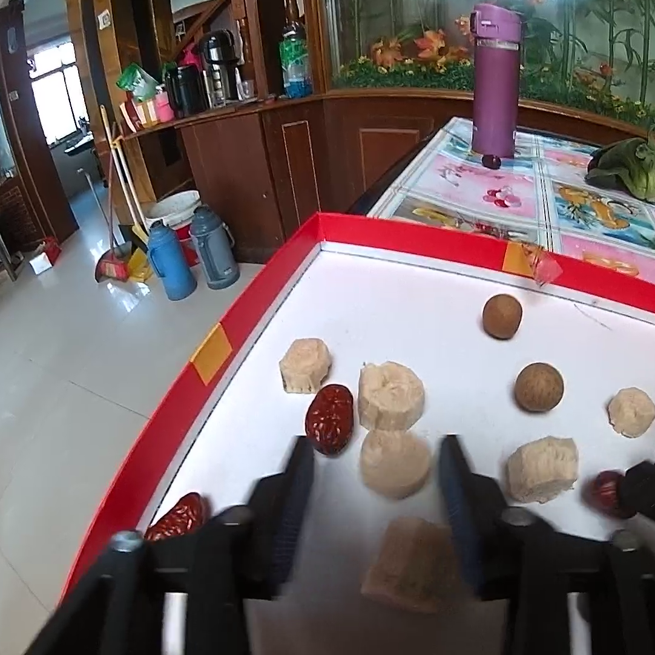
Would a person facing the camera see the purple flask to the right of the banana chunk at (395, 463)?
no

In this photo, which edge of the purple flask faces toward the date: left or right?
left

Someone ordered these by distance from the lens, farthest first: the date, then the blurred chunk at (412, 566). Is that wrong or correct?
correct

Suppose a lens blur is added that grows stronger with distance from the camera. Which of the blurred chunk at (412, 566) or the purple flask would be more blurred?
the purple flask

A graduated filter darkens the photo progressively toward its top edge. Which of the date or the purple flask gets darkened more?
the purple flask

